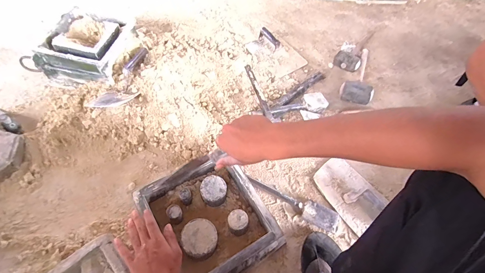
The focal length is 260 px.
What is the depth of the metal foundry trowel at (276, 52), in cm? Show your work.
Edge pixels: (260, 28), (304, 66)
Real size ≈ 22.6 cm
Size in the image = √((304 − 260)² + (66 − 28)²) = 58 px
Depth = focal length × real size / size in the image = 260 × 22.6 / 58 = 101.3 cm
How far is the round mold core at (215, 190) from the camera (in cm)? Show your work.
Edge pixels: (213, 174), (213, 207)
Real size ≈ 7.6 cm
Size in the image = 207 − 174 = 33 px
Depth = focal length × real size / size in the image = 260 × 7.6 / 33 = 59.9 cm
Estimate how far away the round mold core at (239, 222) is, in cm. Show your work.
Edge pixels: (238, 208), (238, 236)
Real size ≈ 6.1 cm
Size in the image = 236 − 208 = 28 px
Depth = focal length × real size / size in the image = 260 × 6.1 / 28 = 56.6 cm
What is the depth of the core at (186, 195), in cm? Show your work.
Edge pixels: (186, 186), (186, 205)
Real size ≈ 4.4 cm
Size in the image = 205 − 186 = 19 px
Depth = focal length × real size / size in the image = 260 × 4.4 / 19 = 60.2 cm
